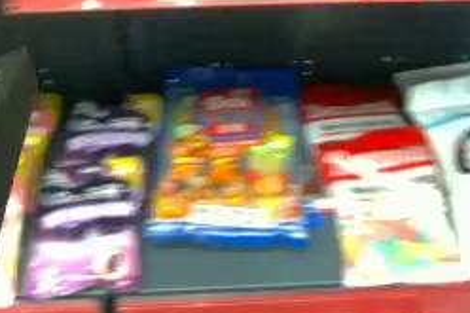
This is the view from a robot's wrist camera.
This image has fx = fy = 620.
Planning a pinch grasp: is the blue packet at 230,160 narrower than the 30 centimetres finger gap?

yes

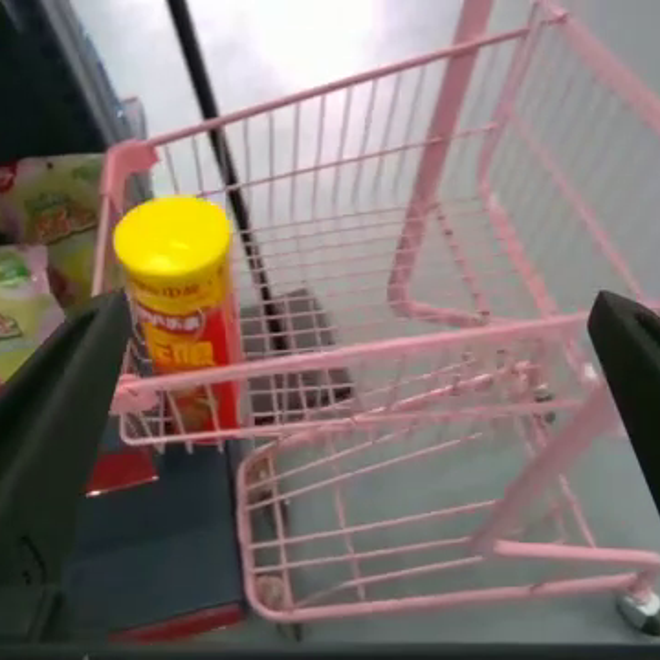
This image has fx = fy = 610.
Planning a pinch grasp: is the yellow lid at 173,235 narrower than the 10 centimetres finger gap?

yes

